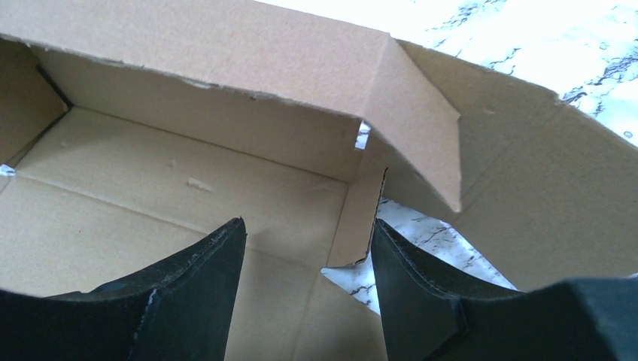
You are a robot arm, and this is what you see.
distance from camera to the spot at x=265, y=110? Approx. 145 millimeters
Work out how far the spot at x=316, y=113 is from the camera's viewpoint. Approx. 139 millimeters
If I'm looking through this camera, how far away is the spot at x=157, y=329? Approx. 68 millimeters
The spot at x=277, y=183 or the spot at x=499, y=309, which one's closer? The spot at x=499, y=309
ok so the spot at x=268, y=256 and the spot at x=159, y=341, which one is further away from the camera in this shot The spot at x=268, y=256
